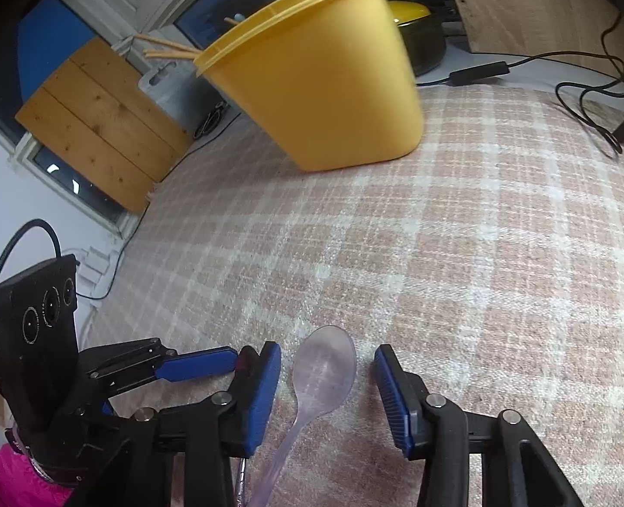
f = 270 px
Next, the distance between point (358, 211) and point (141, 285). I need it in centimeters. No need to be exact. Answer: That's roughly 32 cm.
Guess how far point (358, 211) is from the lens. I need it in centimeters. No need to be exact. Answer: 19 cm or so.
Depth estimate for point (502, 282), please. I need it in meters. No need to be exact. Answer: Maybe 0.11 m.
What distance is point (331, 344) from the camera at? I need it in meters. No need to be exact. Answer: Roughly 0.14 m from the viewpoint.
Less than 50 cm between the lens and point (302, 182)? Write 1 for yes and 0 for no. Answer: 1
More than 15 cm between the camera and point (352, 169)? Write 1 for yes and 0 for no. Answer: 1
